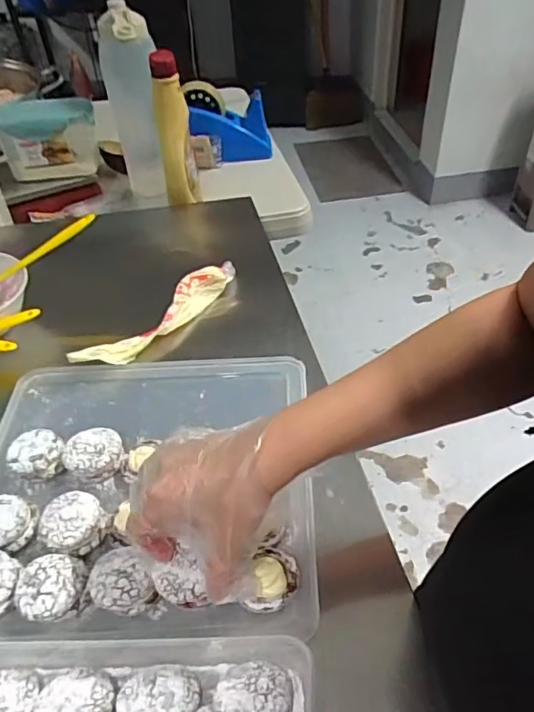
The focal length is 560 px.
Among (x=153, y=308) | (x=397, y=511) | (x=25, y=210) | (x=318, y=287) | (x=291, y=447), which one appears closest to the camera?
(x=291, y=447)

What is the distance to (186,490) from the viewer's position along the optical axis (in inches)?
13.76

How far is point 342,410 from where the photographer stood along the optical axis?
1.162ft

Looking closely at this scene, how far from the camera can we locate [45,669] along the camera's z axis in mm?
386

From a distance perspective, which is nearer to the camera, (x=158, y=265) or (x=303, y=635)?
(x=303, y=635)

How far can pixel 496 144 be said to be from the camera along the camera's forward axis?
2151 millimetres

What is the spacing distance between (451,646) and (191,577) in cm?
18.9

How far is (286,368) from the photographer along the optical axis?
590 millimetres

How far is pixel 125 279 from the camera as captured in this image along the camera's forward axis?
3.188 feet

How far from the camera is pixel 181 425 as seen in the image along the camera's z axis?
1.815ft

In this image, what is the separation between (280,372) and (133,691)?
325 mm

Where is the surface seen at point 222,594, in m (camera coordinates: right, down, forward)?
(-0.030, 0.168, 0.381)

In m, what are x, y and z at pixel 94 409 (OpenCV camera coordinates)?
(-0.169, 0.055, 0.569)

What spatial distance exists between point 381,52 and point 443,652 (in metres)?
2.610

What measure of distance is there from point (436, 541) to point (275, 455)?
1.061m

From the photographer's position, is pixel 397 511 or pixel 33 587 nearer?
pixel 33 587

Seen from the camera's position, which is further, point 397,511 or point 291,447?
point 397,511

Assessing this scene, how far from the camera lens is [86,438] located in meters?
0.508

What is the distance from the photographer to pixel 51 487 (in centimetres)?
50.8

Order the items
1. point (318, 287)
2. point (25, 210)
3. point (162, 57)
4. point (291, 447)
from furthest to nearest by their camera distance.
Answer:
point (318, 287)
point (25, 210)
point (162, 57)
point (291, 447)

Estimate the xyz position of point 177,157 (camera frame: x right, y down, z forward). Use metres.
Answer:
(-0.128, -0.288, 0.866)

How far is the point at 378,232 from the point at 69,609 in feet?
6.618

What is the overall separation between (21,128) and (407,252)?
151.2 centimetres
